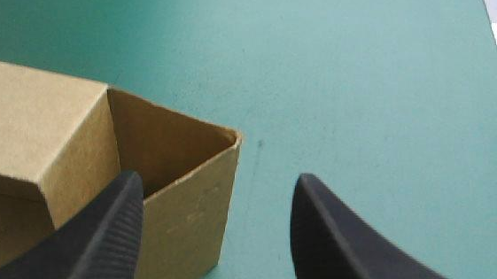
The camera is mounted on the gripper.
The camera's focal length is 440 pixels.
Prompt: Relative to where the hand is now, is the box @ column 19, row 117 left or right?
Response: Left

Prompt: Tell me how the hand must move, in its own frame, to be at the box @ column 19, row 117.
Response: 12.1 cm to the left; 4.0 cm down; 14.6 cm forward

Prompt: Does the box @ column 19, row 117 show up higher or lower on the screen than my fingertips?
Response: Higher

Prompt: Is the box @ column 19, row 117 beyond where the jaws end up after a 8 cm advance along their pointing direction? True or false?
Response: True

